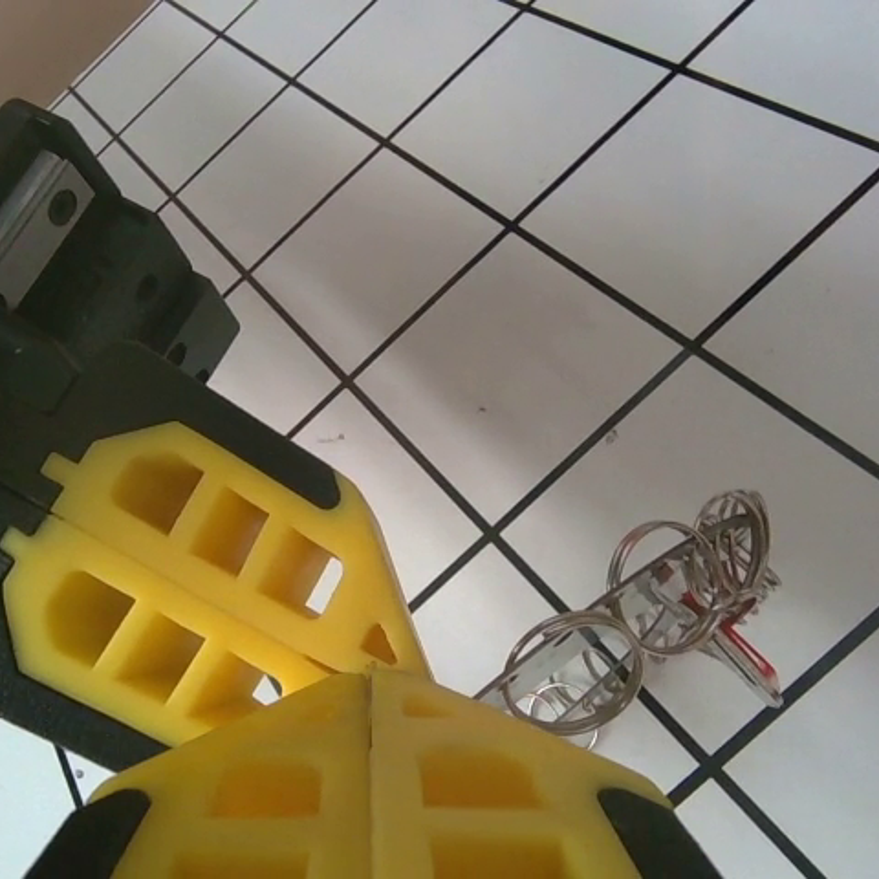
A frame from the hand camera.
The three-part move needed to put the fingertips on the white tile at x=707, y=187 is 137 millimeters to the right, 37 millimeters up and 234 millimeters forward.
